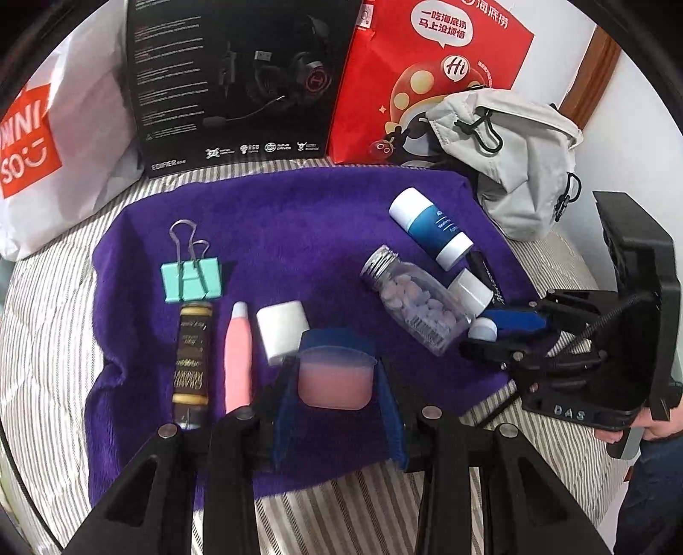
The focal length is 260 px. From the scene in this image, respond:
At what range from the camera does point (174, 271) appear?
0.491 ft

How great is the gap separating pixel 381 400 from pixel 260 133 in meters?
0.266

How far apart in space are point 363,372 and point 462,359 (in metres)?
0.111

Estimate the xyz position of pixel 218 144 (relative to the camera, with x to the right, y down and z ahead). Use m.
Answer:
(-0.123, -0.158, 0.219)

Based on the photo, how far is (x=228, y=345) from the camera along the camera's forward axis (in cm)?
14.2

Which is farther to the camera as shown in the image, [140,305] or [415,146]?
[415,146]

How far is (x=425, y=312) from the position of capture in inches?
6.52

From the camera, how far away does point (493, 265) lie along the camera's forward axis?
22.6 cm

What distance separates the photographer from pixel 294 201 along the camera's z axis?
0.687 ft

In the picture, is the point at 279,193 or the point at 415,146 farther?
the point at 415,146

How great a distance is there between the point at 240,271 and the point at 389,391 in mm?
136

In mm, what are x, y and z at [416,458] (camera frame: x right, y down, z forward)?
(23, 48, 64)

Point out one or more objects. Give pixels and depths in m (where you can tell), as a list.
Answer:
- white plug (282, 331): 0.139 m
- green binder clip (191, 279): 0.155 m
- red paper bag (427, 76)
- striped sheet (51, 341)
- pink tube (237, 354): 0.141 m
- white Miniso bag (63, 141)

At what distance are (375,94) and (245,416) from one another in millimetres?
281

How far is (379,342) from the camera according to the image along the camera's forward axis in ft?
0.574

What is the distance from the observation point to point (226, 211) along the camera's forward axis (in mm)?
188

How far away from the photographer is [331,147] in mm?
269

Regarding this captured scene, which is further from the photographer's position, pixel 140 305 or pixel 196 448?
pixel 140 305
